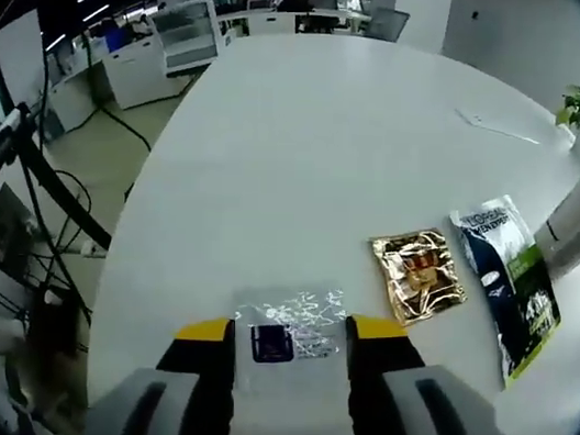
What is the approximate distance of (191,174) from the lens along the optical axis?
0.643 feet

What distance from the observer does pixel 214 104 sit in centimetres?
27.7

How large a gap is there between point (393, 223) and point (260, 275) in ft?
0.337

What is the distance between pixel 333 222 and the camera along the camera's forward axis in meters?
0.163

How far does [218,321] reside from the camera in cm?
10.1

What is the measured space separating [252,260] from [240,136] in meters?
0.139

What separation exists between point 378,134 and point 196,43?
155.8 centimetres

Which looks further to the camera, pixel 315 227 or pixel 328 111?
pixel 328 111

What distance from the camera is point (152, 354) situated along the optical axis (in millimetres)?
107

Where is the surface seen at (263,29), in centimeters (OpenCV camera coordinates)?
(-22.7, -157.2, 145.5)

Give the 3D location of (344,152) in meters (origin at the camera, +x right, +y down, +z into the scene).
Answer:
(0.051, -0.062, 0.209)

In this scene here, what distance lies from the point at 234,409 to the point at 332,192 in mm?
165

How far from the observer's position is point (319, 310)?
0.121 metres

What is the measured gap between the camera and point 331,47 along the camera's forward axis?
468 millimetres

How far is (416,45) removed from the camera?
5.629 ft

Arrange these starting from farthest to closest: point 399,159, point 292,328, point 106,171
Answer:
1. point 106,171
2. point 399,159
3. point 292,328

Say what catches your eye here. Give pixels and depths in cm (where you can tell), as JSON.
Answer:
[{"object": "clear sachet", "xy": [289, 324]}, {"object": "gold sachet", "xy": [416, 275], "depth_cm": 13.2}, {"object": "white table", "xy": [309, 137], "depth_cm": 22.2}]

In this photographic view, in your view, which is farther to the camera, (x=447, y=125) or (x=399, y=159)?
(x=447, y=125)
